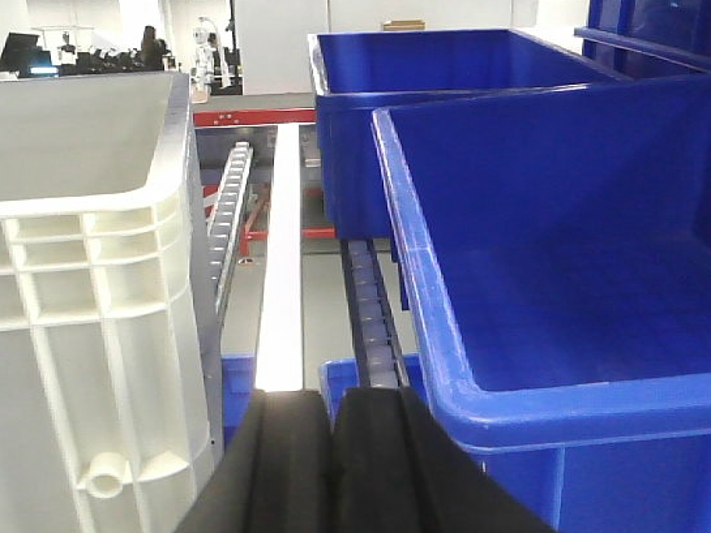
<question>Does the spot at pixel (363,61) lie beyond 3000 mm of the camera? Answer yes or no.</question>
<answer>No.</answer>
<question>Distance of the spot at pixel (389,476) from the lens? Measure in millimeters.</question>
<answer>The depth is 89 mm.</answer>
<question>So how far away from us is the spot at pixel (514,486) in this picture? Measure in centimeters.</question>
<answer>It's about 24.0 cm away.</answer>
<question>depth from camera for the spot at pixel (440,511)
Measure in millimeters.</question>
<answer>Roughly 80 mm.</answer>
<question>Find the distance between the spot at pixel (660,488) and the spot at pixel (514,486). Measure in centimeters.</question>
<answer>I'd say 5.8 cm.</answer>
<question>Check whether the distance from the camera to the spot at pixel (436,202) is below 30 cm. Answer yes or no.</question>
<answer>No.</answer>
